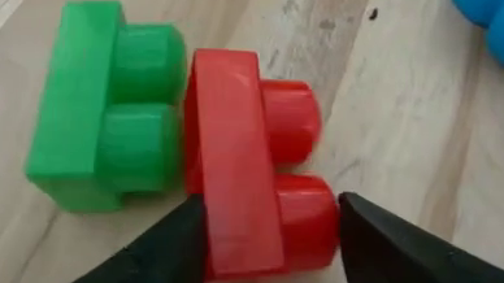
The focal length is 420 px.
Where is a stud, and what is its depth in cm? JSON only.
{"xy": [318, 221], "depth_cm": 10.3}
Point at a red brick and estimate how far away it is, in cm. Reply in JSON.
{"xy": [248, 181], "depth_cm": 10.1}
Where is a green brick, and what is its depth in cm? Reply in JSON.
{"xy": [105, 103], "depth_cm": 11.3}
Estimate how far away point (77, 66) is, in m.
0.118
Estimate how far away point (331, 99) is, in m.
0.149
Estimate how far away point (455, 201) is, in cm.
13.0
